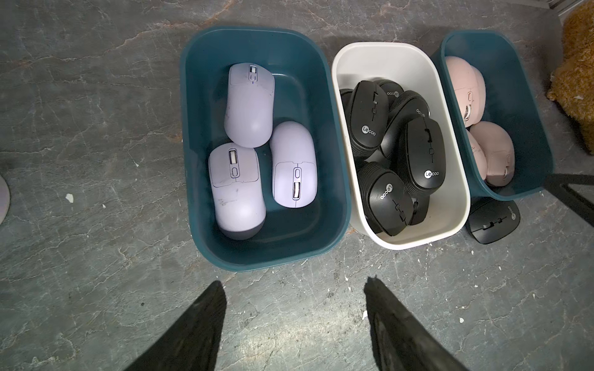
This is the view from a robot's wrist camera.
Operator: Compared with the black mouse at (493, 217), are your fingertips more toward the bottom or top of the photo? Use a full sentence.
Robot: The fingertips are nearer the bottom of the photo than the black mouse at (493, 217).
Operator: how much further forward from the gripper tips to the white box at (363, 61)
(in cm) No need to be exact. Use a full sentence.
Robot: In the gripper's forward direction, the gap from the tips to the white box at (363, 61) measures 27 cm.
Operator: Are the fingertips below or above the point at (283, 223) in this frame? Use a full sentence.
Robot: The fingertips appear below the point at (283, 223) in the frame.
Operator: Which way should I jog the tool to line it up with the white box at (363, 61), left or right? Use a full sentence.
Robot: The side of the gripper that the white box at (363, 61) is on is the right.
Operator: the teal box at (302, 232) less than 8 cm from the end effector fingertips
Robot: No
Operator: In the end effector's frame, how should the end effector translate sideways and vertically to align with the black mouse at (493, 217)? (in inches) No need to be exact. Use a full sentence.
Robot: Aligning the claw with the black mouse at (493, 217) in the gripper frame takes 12 in right and 4 in down.
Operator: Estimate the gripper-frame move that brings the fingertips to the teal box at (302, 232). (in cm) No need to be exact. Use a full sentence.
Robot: In the end effector's own frame, reaching the teal box at (302, 232) takes a move of 1 cm right, 10 cm down and 15 cm forward.
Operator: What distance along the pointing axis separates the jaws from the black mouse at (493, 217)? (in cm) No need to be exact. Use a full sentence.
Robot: Along the gripper's pointing direction, the black mouse at (493, 217) lies ahead of the fingertips by 20 cm.
